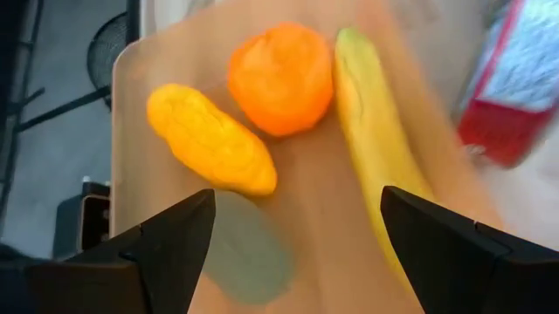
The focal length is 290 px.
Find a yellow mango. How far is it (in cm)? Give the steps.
Location: (216, 146)
Endpoints: (191, 168), (231, 118)
Size in the image = √((231 - 191)² + (168 - 118)²) = 64 px
True size ≈ 4.3 cm
Distance from the camera = focal length × true size / size in the image = 290 × 4.3 / 64 = 19.5 cm
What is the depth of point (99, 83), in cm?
92.6
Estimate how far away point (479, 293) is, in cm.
6.3
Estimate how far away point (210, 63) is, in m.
0.270
